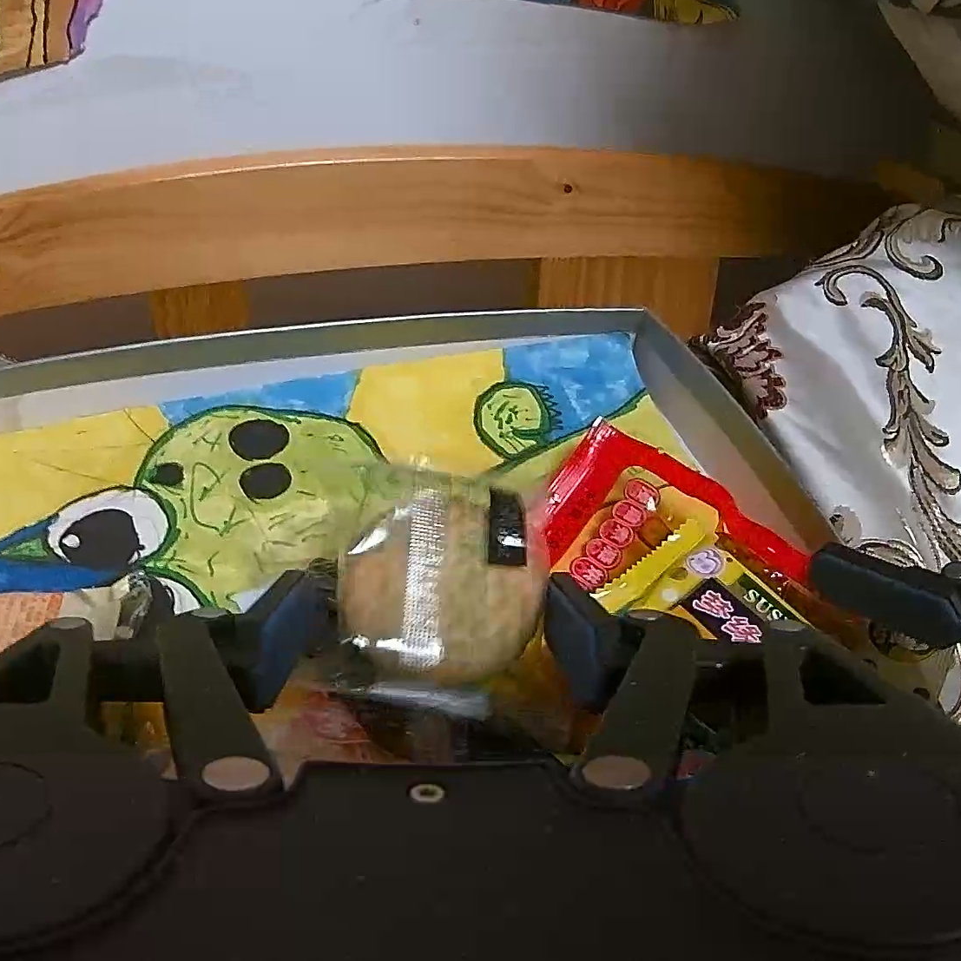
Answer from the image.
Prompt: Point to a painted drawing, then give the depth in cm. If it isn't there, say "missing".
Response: (213, 476), 24.5 centimeters

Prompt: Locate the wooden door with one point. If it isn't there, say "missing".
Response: missing

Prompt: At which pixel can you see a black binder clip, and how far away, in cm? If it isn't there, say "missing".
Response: missing

